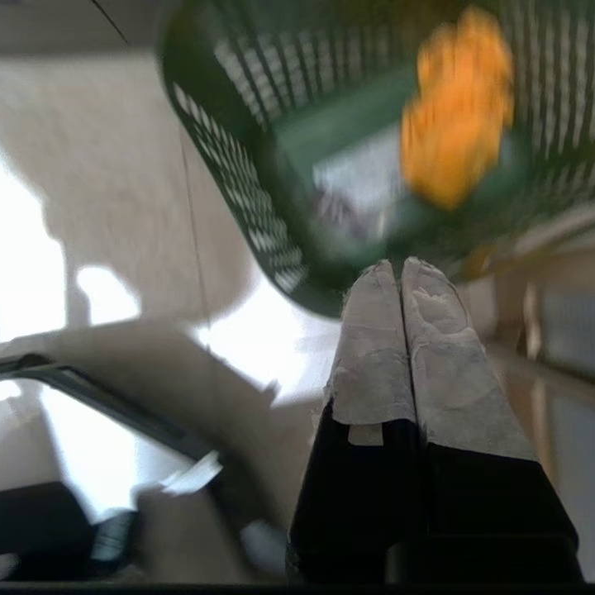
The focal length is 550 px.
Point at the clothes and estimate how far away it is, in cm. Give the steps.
Pixel: (459, 107)
Endpoints: (413, 96), (510, 122)
Size in pixels = √((510 - 413)² + (122 - 96)²) = 100 px
Actual size ≈ 12.0 cm
Distance = focal length · actual size / size in pixels = 550 · 12.0 / 100 = 66.0 cm
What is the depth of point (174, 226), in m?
0.668
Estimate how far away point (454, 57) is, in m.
0.618
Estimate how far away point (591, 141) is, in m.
0.566
